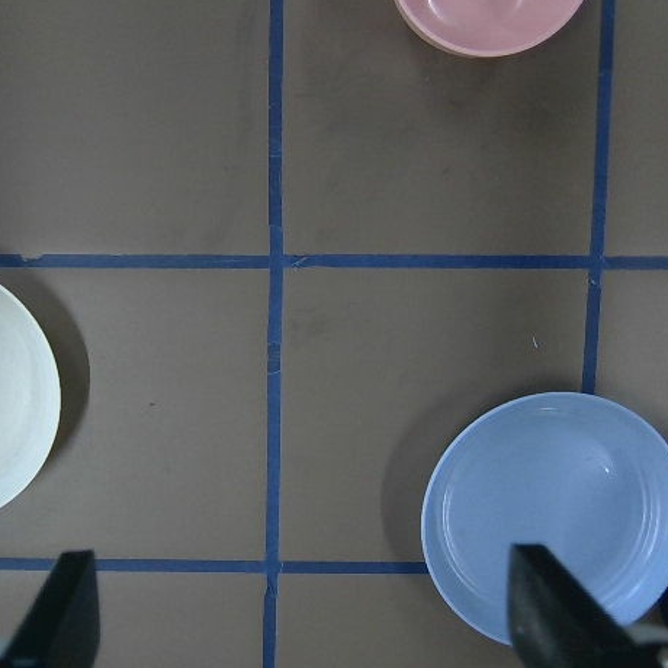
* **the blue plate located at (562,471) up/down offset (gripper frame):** down 3.8in
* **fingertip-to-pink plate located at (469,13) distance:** 17.5in
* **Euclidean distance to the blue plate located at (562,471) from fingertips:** 16.8in
